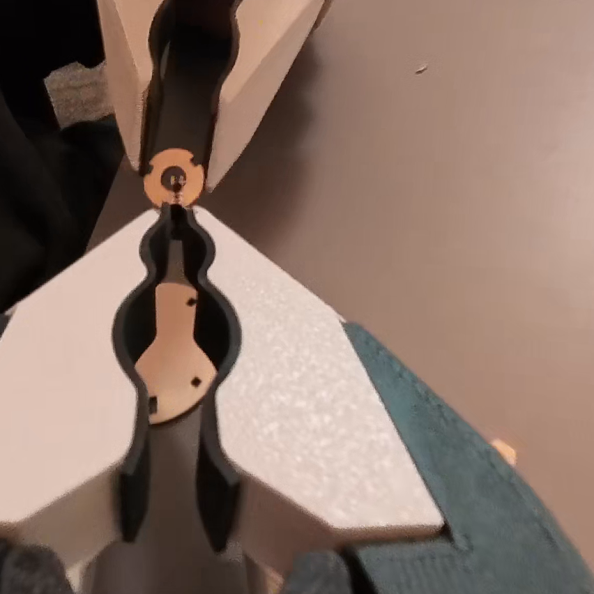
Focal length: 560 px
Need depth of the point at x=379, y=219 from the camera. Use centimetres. 20.5
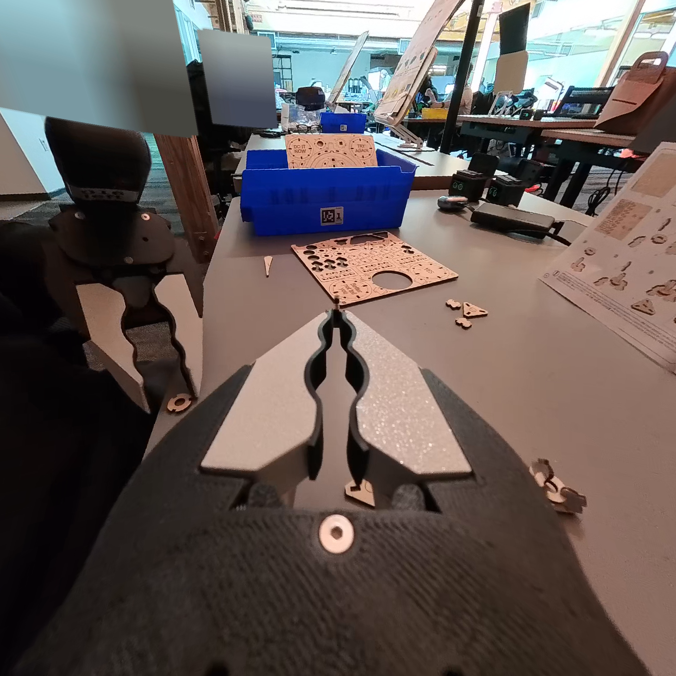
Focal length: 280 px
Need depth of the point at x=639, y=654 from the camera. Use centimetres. 12.5
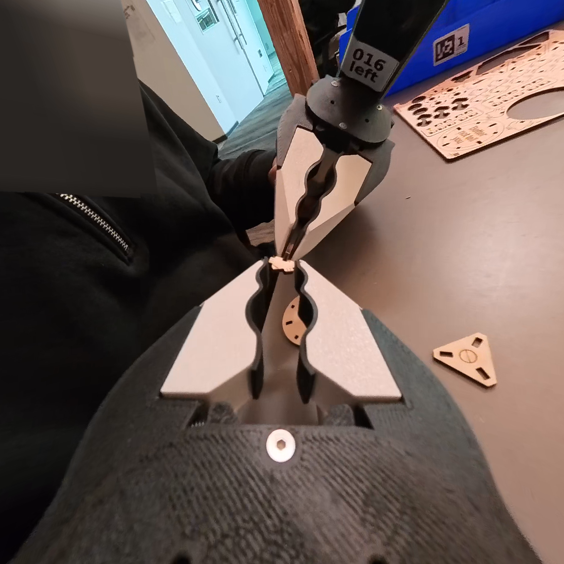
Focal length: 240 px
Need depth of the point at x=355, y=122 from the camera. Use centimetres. 18.4
